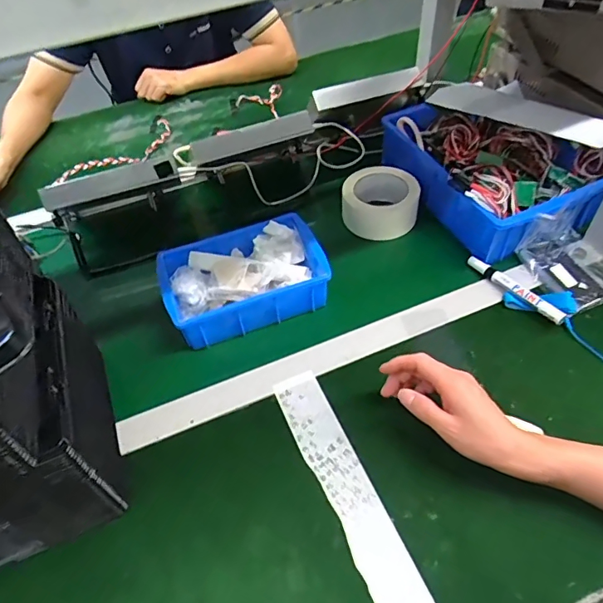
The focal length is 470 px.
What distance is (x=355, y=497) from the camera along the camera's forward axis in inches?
18.31

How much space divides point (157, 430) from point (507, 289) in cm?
45.6

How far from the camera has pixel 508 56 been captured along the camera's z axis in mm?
792

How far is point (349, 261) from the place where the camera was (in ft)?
2.400

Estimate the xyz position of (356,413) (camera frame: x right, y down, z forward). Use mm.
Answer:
(59, 120, 509)

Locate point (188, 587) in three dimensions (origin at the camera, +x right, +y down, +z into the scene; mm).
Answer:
(-101, 257, 424)

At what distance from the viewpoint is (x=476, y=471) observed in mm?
463

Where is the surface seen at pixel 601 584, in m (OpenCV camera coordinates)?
(0.256, 0.241, 0.403)

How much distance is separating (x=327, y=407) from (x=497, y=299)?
0.262 m

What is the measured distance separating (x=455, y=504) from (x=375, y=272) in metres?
0.368

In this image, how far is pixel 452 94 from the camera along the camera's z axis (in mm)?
788

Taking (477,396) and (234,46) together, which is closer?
(477,396)

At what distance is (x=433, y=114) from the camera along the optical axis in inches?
29.25

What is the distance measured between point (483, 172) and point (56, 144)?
78.0 centimetres

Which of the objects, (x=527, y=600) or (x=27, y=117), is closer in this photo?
(x=527, y=600)

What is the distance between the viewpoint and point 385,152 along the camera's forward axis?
0.808 meters

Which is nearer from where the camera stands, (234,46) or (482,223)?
(482,223)

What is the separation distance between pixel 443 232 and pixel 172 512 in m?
0.516

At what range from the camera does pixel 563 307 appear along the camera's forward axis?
22.08 inches

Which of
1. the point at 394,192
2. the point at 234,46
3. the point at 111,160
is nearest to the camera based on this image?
the point at 394,192

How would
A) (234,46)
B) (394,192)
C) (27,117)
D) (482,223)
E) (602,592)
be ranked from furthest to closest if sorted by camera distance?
1. (234,46)
2. (27,117)
3. (394,192)
4. (482,223)
5. (602,592)

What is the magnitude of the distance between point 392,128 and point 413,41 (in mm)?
377

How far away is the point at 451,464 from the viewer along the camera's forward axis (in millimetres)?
468
